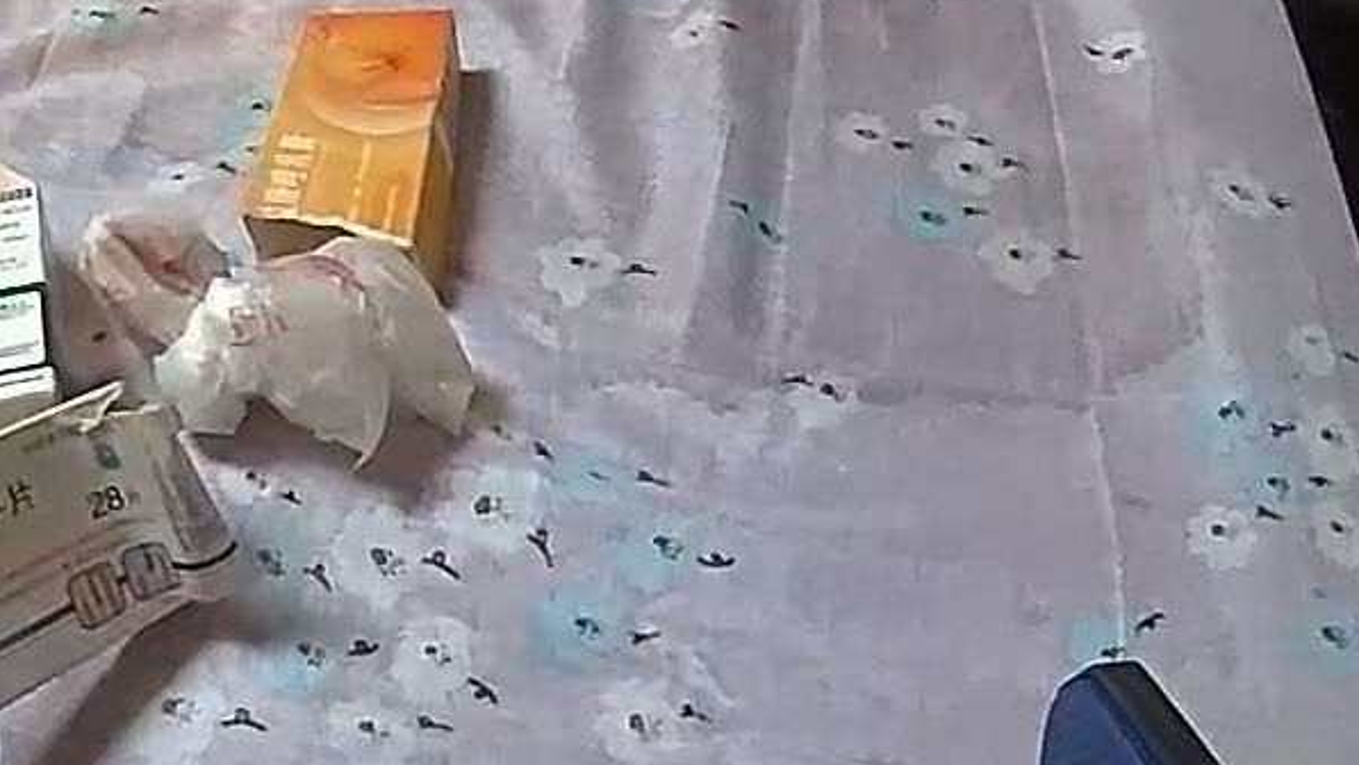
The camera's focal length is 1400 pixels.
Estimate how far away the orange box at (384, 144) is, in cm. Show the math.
Actual size ≈ 5.4 cm
Edge pixels: (263, 131), (458, 152)
Apparent size = √((458 − 263)² + (152 − 131)²) = 196 px
Depth = focal length × actual size ÷ apparent size = 1400 × 5.4 ÷ 196 = 38.6 cm
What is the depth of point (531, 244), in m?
0.383
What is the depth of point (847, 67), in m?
0.451
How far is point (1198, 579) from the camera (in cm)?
29.9
